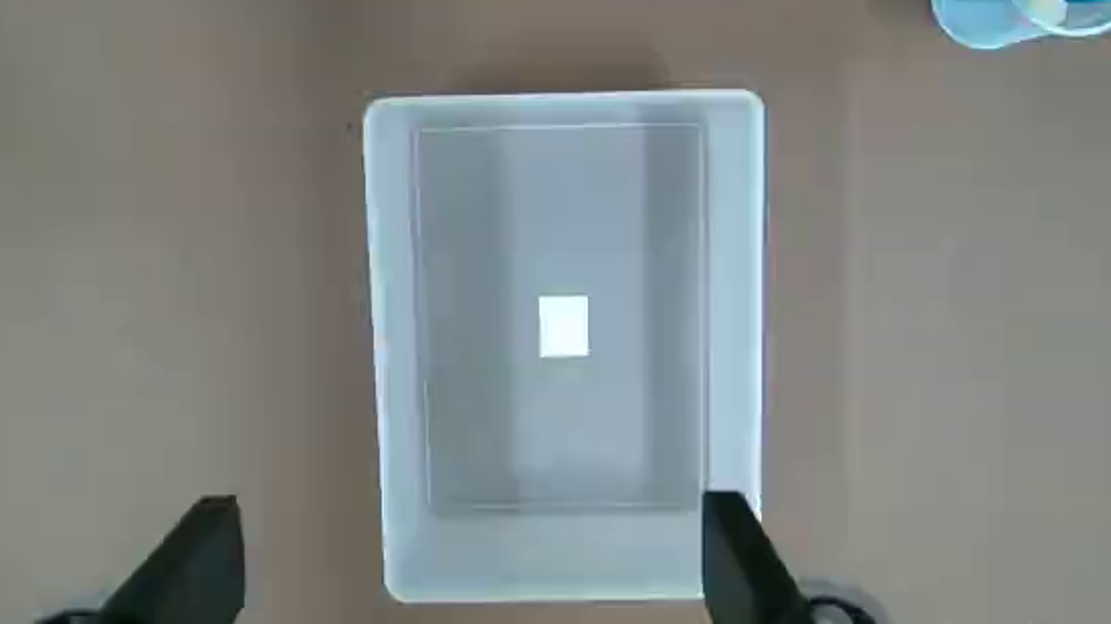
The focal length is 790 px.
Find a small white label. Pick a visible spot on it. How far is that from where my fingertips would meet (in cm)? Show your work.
Where the fingertips would meet: at (478, 497), depth ≈ 15.6 cm
Small white label: at (564, 326), depth ≈ 57.6 cm
Forward = object depth − fingertip depth = 57.6 − 15.6 = 42.0 cm
Right of the fingertips ≈ 4.0 cm
Down from the fingertips ≈ 2.1 cm
Total distance = √(forward² + right² + down²) = √(42.0² + 4.0² + 2.1²) = 42.2 cm
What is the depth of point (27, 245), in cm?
58.2
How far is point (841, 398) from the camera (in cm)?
57.7
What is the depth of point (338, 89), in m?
0.56
